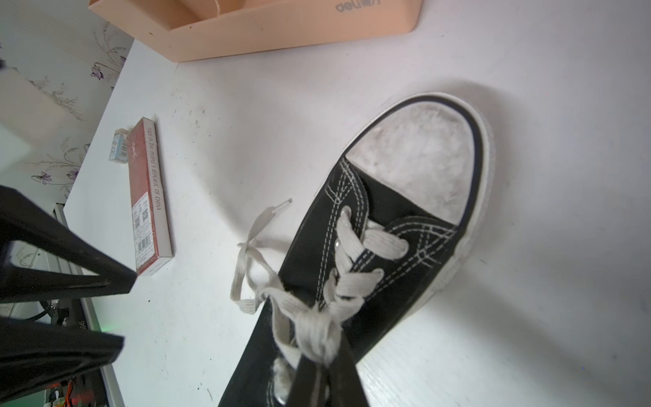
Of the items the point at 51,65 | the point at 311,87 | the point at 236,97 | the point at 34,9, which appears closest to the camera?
the point at 311,87

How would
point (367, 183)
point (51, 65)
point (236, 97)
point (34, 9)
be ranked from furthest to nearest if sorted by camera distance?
point (51, 65) → point (34, 9) → point (236, 97) → point (367, 183)

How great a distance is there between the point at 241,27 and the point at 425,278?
0.231 m

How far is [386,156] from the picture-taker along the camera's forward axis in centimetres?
12.4

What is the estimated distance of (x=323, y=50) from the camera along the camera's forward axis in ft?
0.665

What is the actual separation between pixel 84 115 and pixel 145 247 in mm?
389

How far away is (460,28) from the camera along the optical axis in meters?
0.152

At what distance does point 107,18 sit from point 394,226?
1.181 ft

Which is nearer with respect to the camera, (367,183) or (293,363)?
(293,363)

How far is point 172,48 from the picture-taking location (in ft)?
0.934

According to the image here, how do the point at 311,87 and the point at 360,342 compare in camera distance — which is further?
the point at 311,87

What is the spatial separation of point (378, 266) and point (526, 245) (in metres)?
0.074

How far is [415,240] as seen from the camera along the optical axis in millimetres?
113

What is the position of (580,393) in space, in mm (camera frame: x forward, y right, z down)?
(107, 110, 77)

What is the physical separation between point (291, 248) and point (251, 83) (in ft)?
0.558

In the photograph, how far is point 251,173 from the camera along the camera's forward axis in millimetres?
222

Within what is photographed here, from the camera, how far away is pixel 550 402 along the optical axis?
11.1 centimetres

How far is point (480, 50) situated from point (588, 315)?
0.449 feet

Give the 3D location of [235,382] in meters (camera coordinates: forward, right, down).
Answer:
(0.156, -0.059, 0.109)

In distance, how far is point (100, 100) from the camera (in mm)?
465

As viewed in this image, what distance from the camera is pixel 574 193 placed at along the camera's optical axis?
0.116m

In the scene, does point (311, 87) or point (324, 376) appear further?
point (311, 87)

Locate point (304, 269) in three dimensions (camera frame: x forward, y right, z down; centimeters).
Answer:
(15.1, -1.3, 3.8)
